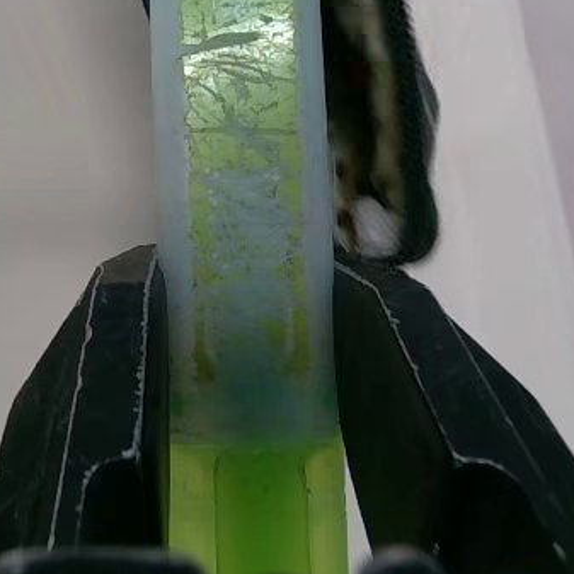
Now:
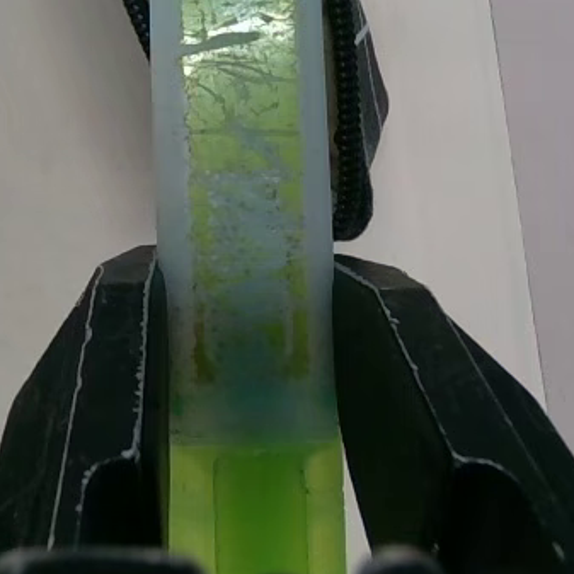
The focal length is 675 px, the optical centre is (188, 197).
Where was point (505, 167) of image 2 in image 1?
[550, 189]
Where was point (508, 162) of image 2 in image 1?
[553, 184]
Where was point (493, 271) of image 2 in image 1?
[548, 298]
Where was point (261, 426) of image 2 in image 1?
moved
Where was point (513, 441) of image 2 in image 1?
on the gripper
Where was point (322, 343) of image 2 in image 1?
on the gripper
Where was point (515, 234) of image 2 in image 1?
[565, 258]
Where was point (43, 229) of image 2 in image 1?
hidden
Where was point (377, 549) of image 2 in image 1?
on the gripper
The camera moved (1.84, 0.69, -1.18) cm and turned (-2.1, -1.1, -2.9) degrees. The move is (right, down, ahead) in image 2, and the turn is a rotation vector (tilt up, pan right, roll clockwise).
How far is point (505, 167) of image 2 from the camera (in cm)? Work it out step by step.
Same point in image 1: (550, 189)
Lens distortion: small
Corrected for the turn = (550, 189) rotated by (2.1, 1.1, 2.9) degrees = (568, 183)
Parallax in x = 568 - 505 = 63 px
Pixels from centre = 568 - 188 = 380 px
Depth = (focal length · move right - pixels from centre · move ahead) / parallax = (675 · 1.84 - 380 · (-1.18)) / 63 = (1242 - (-448.4)) / 63 = 1690.4 / 63 = 26.8 cm
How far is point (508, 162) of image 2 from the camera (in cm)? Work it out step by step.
Same point in image 1: (553, 184)
Lens distortion: small
Corrected for the turn = (553, 184) rotated by (2.1, 1.1, 2.9) degrees = (571, 178)
Parallax in x = 571 - 508 = 63 px
Pixels from centre = 571 - 188 = 383 px
Depth = (focal length · move right - pixels from centre · move ahead) / parallax = (675 · 1.84 - 383 · (-1.18)) / 63 = (1242 - (-451.94)) / 63 = 1693.94 / 63 = 26.9 cm
